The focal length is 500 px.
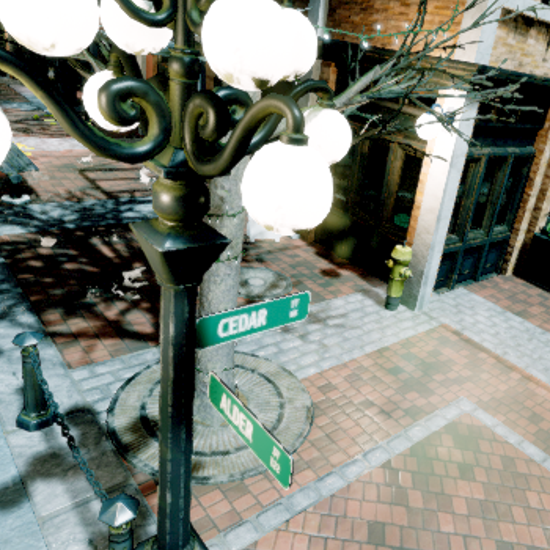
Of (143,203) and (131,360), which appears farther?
(143,203)

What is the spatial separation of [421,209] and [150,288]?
3.82 meters

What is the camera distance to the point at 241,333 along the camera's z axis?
2.36m

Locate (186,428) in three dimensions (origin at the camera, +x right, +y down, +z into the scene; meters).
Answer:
(-0.37, 0.67, 2.32)

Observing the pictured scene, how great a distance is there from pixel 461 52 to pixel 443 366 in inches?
150

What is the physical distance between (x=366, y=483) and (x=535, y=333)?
13.1 ft

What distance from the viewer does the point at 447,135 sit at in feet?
20.0

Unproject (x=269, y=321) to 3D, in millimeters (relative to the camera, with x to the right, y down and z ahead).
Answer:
(-7, 221, 2430)

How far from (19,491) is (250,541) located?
1.73 m

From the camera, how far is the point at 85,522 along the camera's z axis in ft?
12.6

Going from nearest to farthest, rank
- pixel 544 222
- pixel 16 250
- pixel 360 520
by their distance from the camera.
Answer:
1. pixel 360 520
2. pixel 16 250
3. pixel 544 222

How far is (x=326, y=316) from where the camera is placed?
6.75 metres

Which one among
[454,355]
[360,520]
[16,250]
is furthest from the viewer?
[16,250]

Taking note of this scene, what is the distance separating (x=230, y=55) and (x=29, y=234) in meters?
7.84

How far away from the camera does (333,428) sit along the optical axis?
15.9 feet

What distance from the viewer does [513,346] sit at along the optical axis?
21.0ft

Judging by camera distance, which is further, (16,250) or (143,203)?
(143,203)

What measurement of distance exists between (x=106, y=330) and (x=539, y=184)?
7.05 meters

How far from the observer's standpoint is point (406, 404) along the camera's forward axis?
521 centimetres

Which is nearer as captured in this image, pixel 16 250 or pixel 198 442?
pixel 198 442

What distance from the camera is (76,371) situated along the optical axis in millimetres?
5376

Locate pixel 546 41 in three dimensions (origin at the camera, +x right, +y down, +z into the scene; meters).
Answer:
(3.82, -3.28, 6.49)

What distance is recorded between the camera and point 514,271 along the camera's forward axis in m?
8.75
